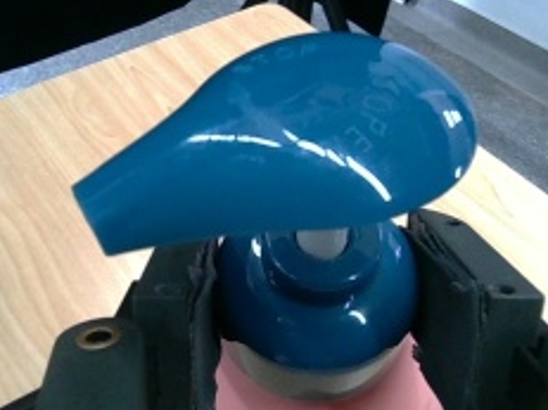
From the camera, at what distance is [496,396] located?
0.247 ft

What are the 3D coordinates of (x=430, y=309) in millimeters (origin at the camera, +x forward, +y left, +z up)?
(88, -27, -18)

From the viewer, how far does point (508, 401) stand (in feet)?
0.247

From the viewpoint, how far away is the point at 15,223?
15.33 inches

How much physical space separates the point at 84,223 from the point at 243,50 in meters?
0.260

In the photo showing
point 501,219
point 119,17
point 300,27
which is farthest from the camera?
point 119,17

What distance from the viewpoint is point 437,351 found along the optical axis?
8.5cm

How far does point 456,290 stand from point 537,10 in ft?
5.570

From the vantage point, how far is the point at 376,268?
0.083 m

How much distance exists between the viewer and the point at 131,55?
0.533 metres

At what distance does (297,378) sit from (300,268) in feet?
0.064

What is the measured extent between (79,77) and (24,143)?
0.323 feet

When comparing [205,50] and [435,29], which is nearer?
[205,50]

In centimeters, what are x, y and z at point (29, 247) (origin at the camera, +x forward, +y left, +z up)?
(37.6, 18.0, -3.2)

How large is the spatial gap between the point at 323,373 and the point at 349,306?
12 millimetres

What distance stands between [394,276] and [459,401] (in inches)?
0.85

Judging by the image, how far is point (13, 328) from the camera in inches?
13.19

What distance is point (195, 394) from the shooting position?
7.5cm

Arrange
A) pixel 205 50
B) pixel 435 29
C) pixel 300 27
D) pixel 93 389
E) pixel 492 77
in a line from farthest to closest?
pixel 435 29
pixel 492 77
pixel 300 27
pixel 205 50
pixel 93 389

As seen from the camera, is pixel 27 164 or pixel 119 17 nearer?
pixel 27 164

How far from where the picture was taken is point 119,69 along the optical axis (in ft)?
1.697

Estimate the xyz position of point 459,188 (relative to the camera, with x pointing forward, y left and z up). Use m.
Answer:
(0.433, -0.154, 0.014)

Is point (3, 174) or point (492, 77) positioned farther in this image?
point (492, 77)
